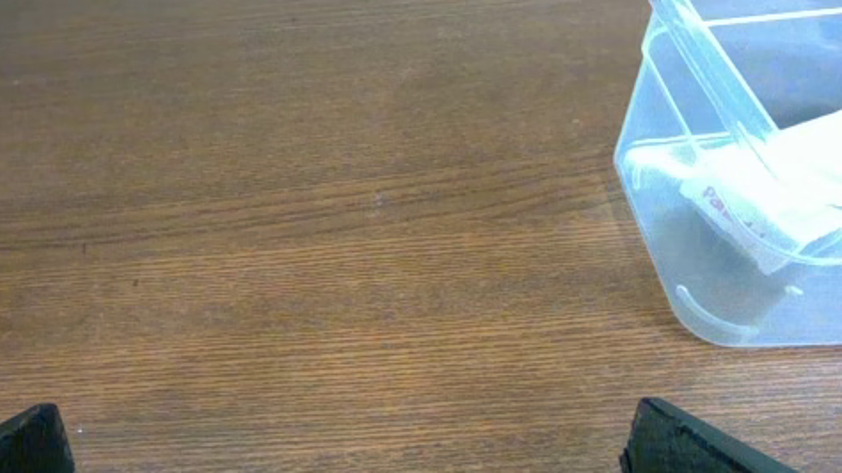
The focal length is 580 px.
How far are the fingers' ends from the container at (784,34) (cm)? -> 25.5
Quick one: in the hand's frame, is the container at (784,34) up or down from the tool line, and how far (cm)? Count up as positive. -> 4.1
